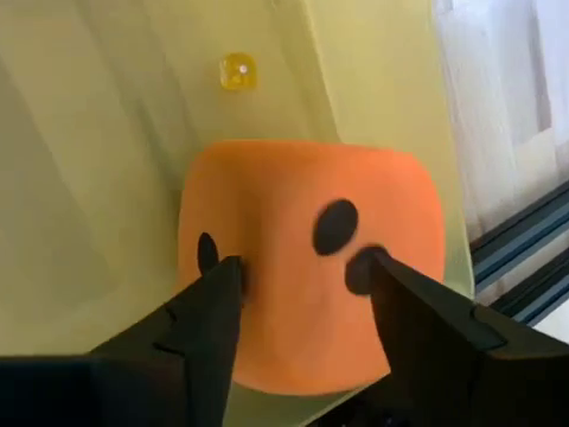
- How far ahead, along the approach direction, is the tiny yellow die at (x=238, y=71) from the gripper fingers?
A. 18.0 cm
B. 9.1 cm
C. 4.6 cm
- B
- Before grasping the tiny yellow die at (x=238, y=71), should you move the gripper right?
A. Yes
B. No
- B
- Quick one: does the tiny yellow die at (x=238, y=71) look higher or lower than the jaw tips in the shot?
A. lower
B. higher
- B
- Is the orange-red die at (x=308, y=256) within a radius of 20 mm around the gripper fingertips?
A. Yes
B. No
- A
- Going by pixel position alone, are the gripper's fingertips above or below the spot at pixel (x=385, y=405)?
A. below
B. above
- B
